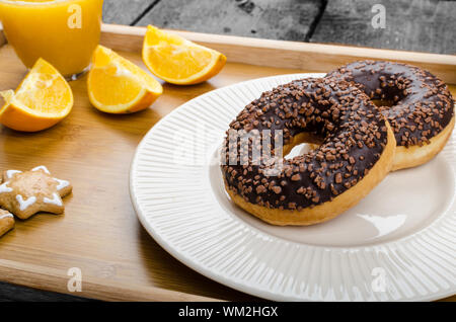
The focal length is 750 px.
Input: the chocolate glazed donut located at <318, 167> broader than 18 centimeters
Output: no
Input: The orange wedge located at <179, 58> less wide than 2 centimeters?
Output: no
Input: what is distance of the chocolate glazed donut located at <318, 167> to the camera
[centimetres] Tell me briefly.
Output: Close to 38.9 centimeters.
